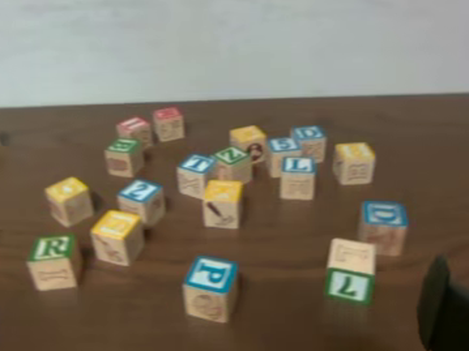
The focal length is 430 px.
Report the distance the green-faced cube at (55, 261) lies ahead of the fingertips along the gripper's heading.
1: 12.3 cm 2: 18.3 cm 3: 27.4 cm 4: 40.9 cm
2
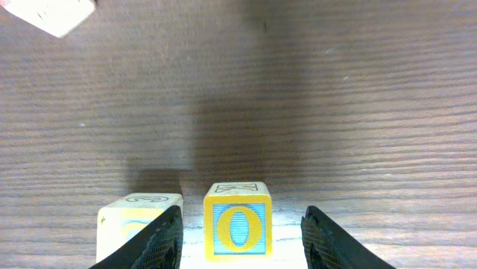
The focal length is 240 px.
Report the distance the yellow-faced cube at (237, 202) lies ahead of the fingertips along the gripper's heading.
0.7 cm
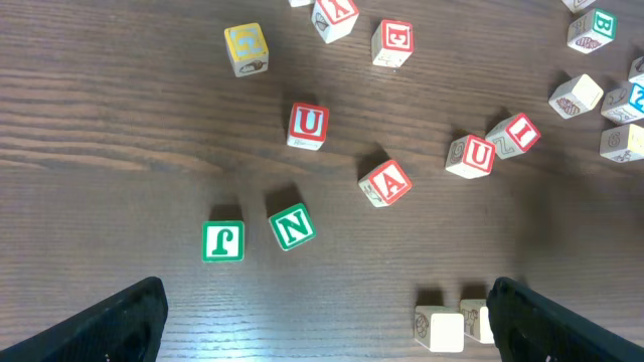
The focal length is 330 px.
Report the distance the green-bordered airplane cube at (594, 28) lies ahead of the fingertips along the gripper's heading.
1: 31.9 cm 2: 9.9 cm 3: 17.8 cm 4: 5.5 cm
1
